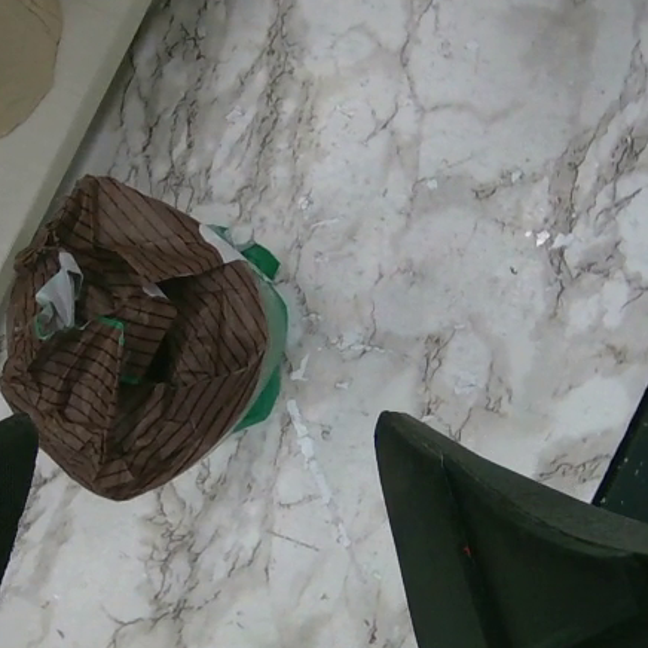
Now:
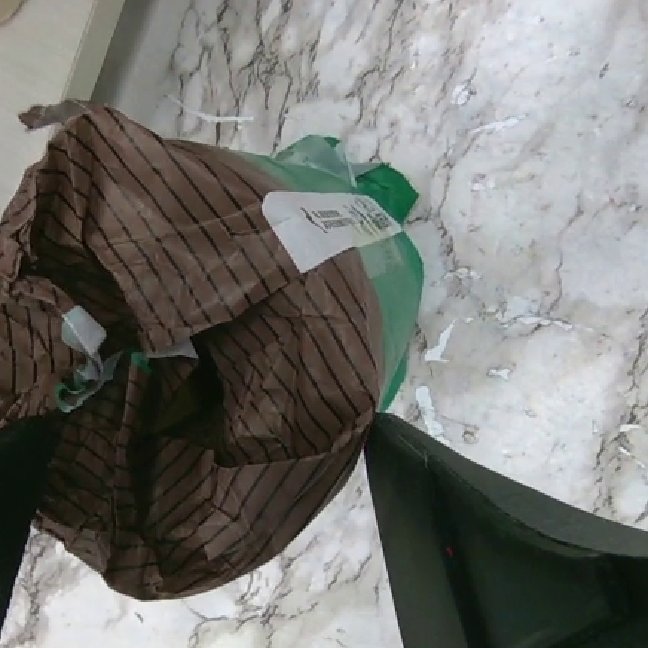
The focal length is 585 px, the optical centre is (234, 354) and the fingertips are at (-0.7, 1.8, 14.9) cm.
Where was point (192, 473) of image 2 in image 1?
[145, 403]
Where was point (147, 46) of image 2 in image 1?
[92, 164]
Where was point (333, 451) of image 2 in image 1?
[246, 369]
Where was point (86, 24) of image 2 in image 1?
[61, 144]
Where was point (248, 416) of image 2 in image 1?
[187, 357]
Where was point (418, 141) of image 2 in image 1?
[278, 231]
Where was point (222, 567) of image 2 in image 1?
[172, 462]
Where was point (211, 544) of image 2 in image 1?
[166, 446]
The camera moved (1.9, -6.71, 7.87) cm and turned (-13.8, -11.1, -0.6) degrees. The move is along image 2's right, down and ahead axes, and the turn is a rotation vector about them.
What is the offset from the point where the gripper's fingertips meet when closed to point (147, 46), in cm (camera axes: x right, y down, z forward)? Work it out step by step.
In image 1: (92, 164)
Lens distortion: small
Corrected for the turn = (92, 164) rotated by (13.8, 11.1, 0.6) degrees = (202, -1)
Disparity in x = 202 - 147 = 55 px
Pixels from centre = 202 - 234 = -32 px
Depth = (focal length * move right - pixels from centre * move ahead) / disparity = (585 * 1.9 - (-32) * 7.87) / 55 = (1111.5 - (-251.84)) / 55 = 1363.34 / 55 = 24.8 cm
Right of the camera = (x - centre x) * depth / focal length = (147 - 234) * 24.8 / 585 = -3.7 cm
Down from the camera = (y - centre y) * depth / focal length = (46 - 354) * 24.8 / 585 = -13.1 cm
From the fingertips = (right, down, depth) - fingertips = (-3.7, -13.1, 24.8) - (-0.7, 1.8, 14.9) = (-3.0, -14.9, 9.9) cm
Between the fingers? no
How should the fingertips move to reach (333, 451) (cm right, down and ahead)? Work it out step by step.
In image 1: (246, 369)
Lens distortion: small
Corrected for the turn = (246, 369) rotated by (13.8, 11.1, 0.6) degrees = (364, 225)
Disparity in y = 225 - 451 = -226 px
Pixels from centre = 225 - 354 = -129 px
Depth = (focal length * move down - pixels from centre * move ahead) / disparity = (585 * (-6.71) - (-129) * 7.87) / (-226) = (-3925.35 - (-1015.23)) / (-226) = -2910.12 / (-226) = 12.9 cm
Right of the camera = (x - centre x) * depth / focal length = (333 - 234) * 12.9 / 585 = 2.2 cm
Down from the camera = (y - centre y) * depth / focal length = (451 - 354) * 12.9 / 585 = 2.1 cm
From the fingertips = (right, down, depth) - fingertips = (2.2, 2.1, 12.9) - (-0.7, 1.8, 14.9) = (2.9, 0.3, -2.0) cm
Between the fingers? maybe
